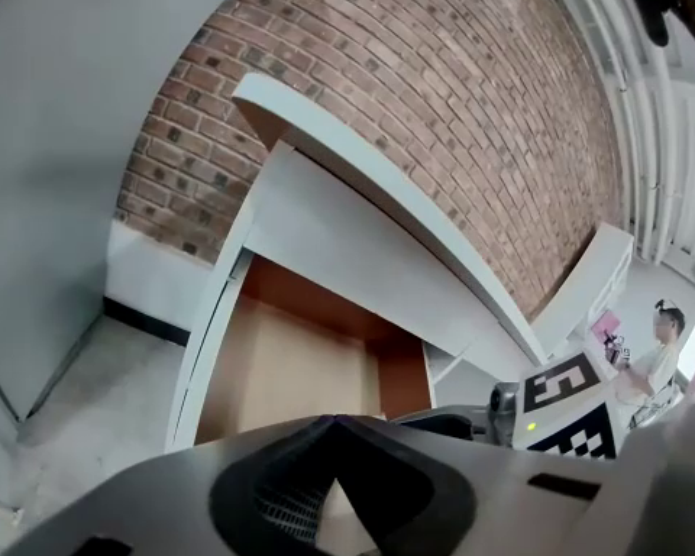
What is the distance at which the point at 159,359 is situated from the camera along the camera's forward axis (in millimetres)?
558

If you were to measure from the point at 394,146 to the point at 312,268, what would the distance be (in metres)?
0.659

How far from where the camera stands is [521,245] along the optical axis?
100.1 centimetres

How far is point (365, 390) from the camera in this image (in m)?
0.324

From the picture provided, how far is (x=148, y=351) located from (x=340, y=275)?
80.3 centimetres

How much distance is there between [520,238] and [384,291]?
116.2cm

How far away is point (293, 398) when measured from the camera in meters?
0.241

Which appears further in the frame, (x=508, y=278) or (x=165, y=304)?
(x=508, y=278)

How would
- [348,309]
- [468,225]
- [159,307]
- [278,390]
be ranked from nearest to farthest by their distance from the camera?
[278,390] → [348,309] → [159,307] → [468,225]

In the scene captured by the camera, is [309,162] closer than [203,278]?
Yes

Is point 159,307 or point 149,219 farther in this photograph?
point 159,307

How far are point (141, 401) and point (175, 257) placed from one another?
458 millimetres

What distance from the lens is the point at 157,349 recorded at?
0.577m

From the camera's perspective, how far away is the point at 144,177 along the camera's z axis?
1.571 ft

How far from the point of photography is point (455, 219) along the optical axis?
0.833 metres

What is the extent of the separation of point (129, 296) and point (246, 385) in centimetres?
71.1

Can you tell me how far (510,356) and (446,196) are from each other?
61.6 centimetres

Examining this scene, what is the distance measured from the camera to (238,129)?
0.522 metres

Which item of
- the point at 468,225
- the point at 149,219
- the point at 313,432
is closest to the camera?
the point at 313,432

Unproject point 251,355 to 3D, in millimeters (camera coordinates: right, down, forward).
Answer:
(-116, 92, 237)

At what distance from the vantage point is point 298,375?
0.869 ft

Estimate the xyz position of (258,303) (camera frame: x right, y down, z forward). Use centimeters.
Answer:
(-12.3, 3.3, 28.6)

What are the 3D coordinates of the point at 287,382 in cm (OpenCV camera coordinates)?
(-7.5, 13.2, 24.9)
